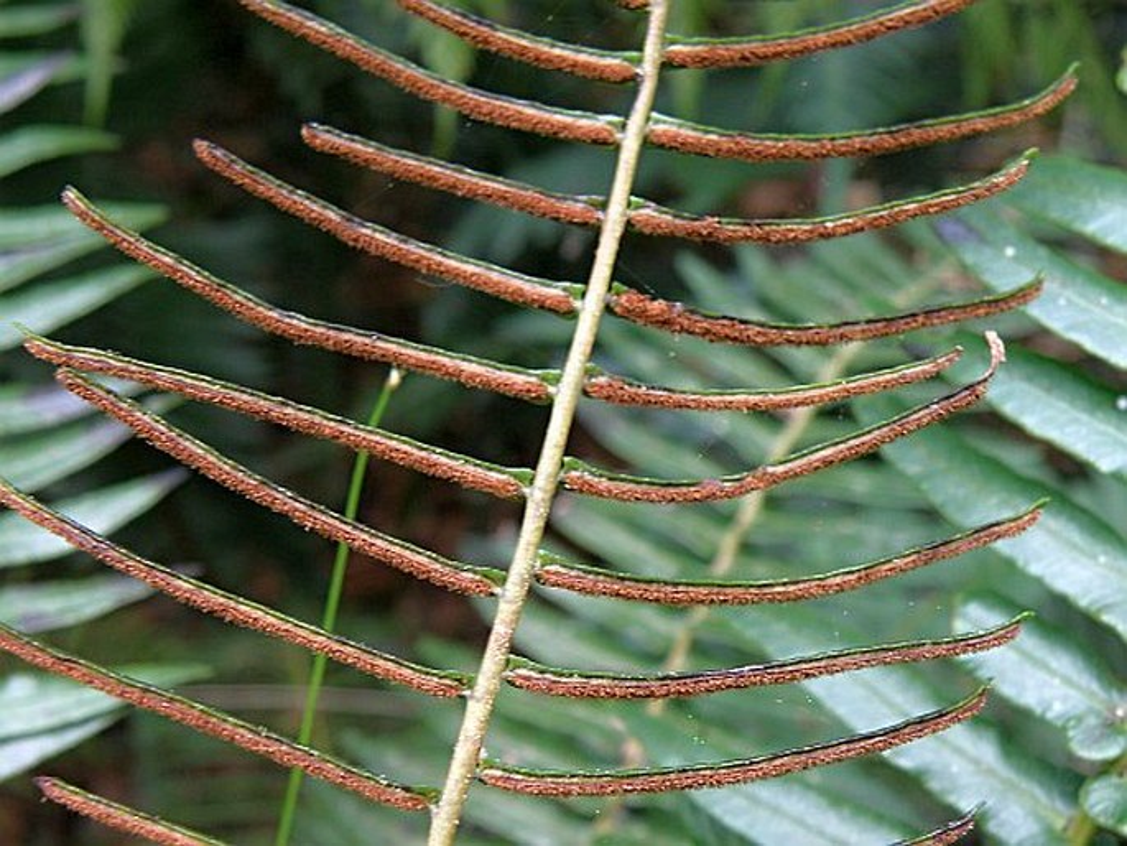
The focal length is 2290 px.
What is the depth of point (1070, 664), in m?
0.519
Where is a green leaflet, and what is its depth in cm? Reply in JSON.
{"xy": [940, 756], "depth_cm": 52.2}
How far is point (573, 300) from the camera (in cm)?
43.1
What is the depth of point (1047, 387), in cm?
53.3
